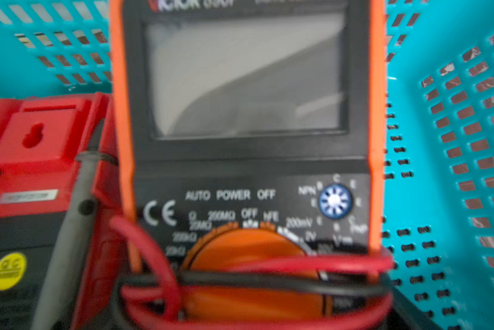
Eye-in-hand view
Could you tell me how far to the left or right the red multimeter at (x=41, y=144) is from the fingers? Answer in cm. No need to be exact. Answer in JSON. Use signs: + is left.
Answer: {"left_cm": 10}
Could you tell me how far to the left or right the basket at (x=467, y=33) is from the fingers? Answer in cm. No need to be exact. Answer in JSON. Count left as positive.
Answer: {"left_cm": -13}
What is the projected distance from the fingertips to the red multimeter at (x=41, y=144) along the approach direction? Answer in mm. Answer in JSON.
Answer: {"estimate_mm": 23}
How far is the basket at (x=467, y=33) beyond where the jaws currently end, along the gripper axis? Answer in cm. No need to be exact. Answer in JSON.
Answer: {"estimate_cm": 8}
